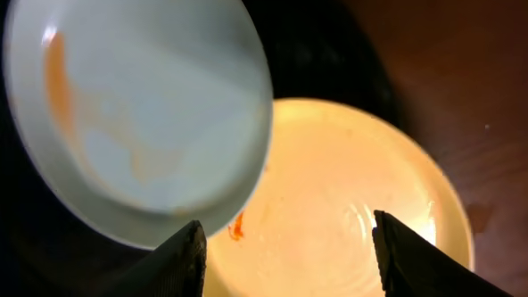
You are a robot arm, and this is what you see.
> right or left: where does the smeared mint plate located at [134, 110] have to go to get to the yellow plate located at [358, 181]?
right
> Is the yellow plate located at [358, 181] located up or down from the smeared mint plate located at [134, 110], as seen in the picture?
down
